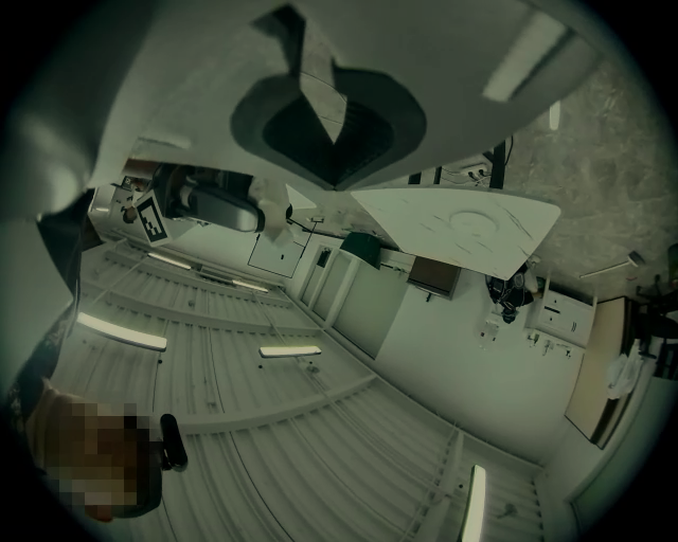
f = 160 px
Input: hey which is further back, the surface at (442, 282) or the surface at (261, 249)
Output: The surface at (261, 249)
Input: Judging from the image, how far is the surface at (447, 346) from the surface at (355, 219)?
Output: 3.02 m
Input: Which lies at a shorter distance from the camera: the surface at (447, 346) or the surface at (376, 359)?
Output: The surface at (447, 346)
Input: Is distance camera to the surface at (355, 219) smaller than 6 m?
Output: Yes
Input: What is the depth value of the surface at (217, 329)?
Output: 2.46 m
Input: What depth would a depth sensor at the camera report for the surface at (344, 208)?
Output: 2.84 m
